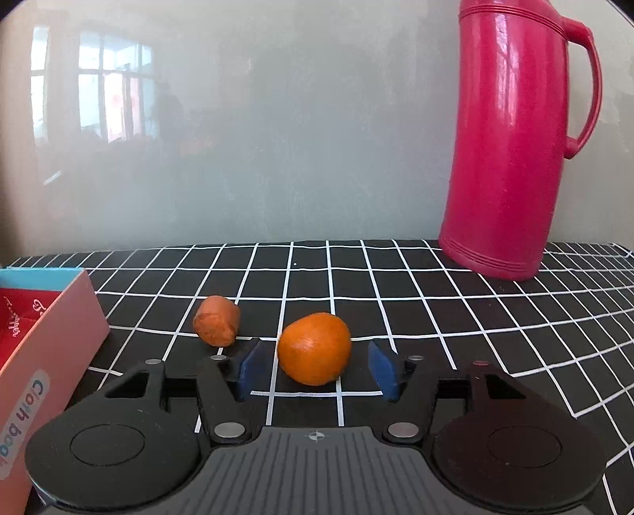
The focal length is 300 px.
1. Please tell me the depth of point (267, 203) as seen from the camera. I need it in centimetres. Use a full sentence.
The distance between the lens and point (267, 203) is 34.5 centimetres.
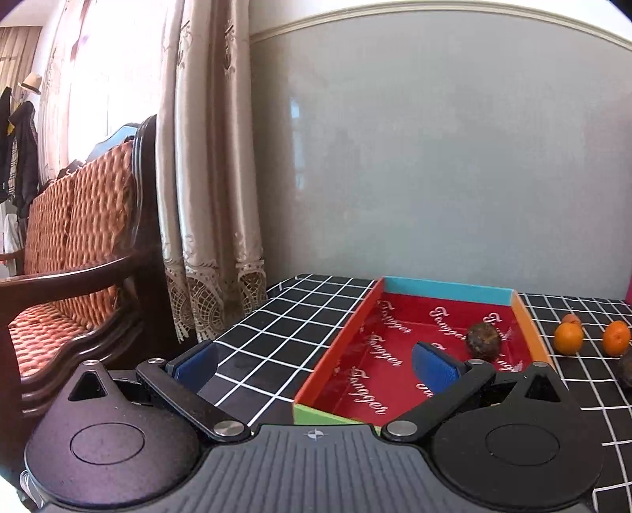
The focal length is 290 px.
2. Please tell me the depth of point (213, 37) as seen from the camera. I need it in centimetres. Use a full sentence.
The distance between the lens and point (213, 37) is 43.6 centimetres.
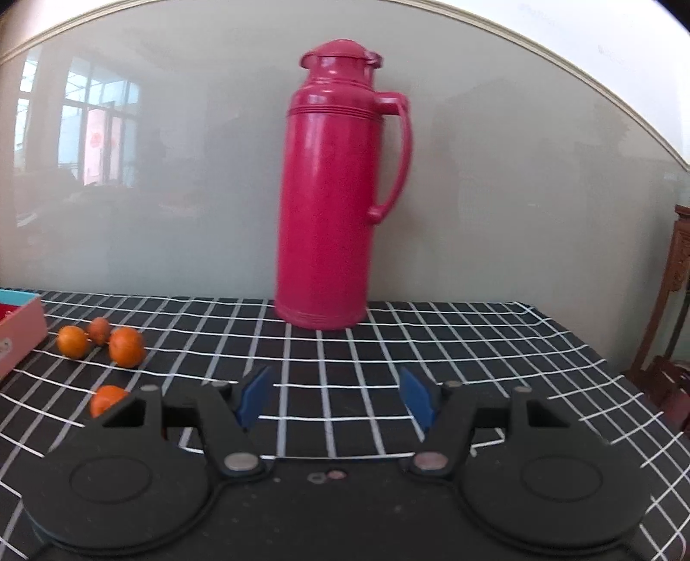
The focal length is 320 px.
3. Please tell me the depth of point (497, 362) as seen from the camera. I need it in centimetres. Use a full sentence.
The distance between the lens and point (497, 362) is 36.9 centimetres.
